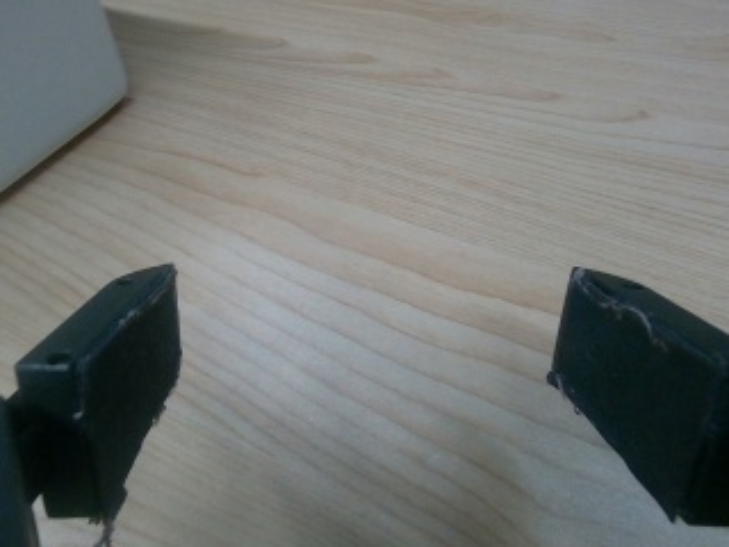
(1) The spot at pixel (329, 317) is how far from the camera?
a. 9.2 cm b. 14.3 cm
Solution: b
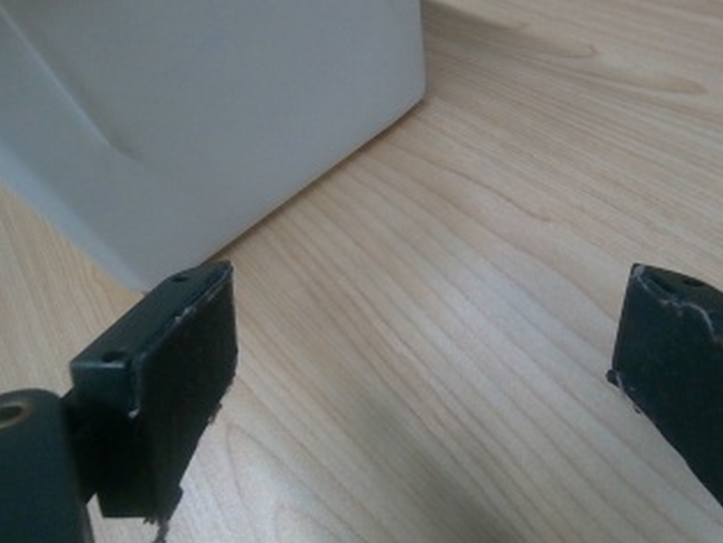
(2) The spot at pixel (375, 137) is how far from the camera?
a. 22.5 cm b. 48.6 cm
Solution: a
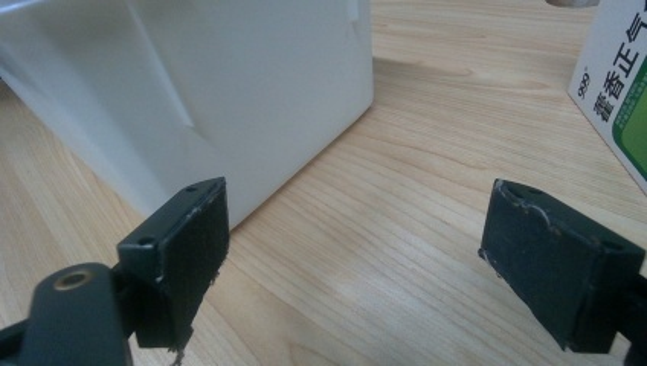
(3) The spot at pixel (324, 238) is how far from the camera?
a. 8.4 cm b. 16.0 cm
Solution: b
